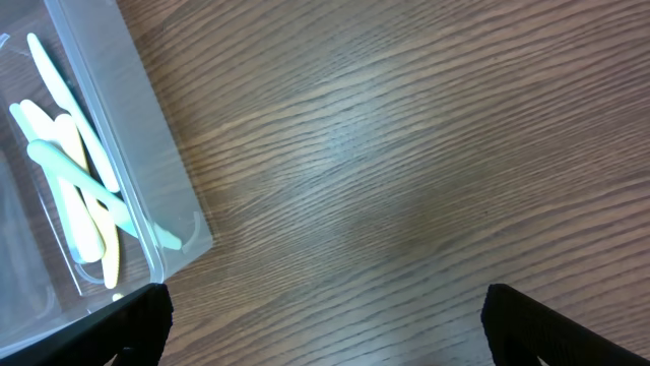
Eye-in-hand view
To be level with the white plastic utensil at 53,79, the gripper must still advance 26.0 cm.
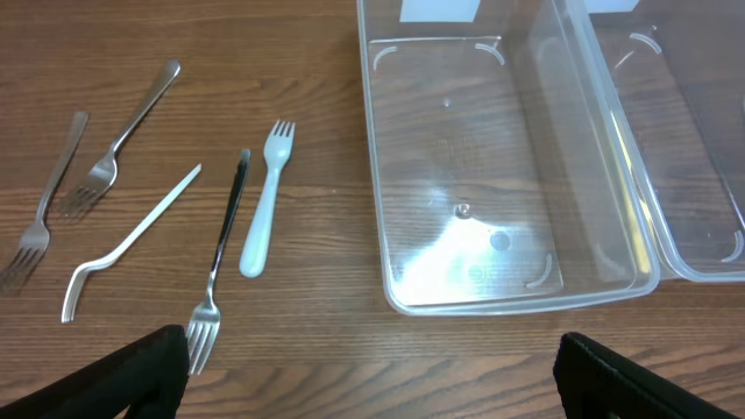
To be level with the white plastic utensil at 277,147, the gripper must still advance 28.2 cm.
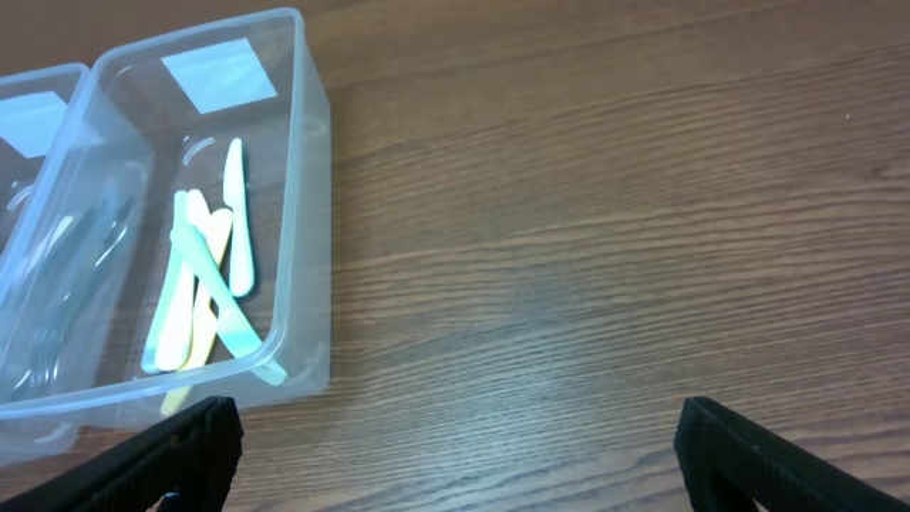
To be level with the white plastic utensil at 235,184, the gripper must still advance 34.0 cm.
